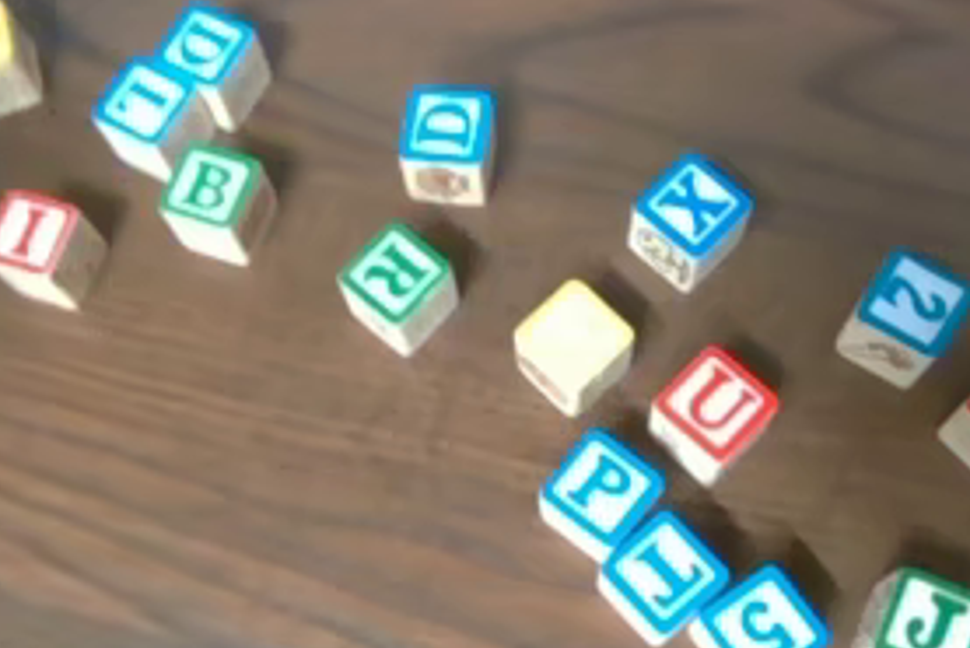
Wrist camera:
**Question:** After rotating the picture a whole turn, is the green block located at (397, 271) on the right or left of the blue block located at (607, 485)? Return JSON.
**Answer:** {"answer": "left"}

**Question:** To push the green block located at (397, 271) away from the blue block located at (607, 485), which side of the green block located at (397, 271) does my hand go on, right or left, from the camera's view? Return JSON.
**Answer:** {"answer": "right"}

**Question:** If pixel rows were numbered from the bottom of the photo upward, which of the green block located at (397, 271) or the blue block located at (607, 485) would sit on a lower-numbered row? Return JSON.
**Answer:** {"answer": "the blue block"}

